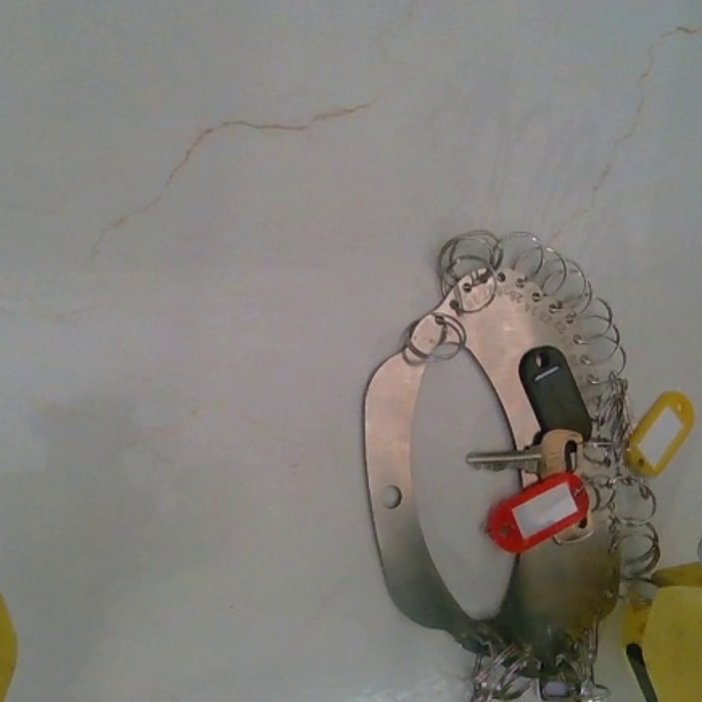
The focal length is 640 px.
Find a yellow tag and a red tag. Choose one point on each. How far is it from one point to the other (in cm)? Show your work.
Yellow tag: at (665, 425), depth ≈ 29.6 cm
Red tag: at (551, 506), depth ≈ 26.5 cm
Gap across the image ≈ 7.3 cm
Depth gap = 29.6 - 26.5 = 3.1 cm
Straight-line distance = √(gap across the image² + depth gap²) = √(7.3² + 3.1²) = 7.9 cm
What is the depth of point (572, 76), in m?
0.290
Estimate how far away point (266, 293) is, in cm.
23.6
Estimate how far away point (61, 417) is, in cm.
21.0
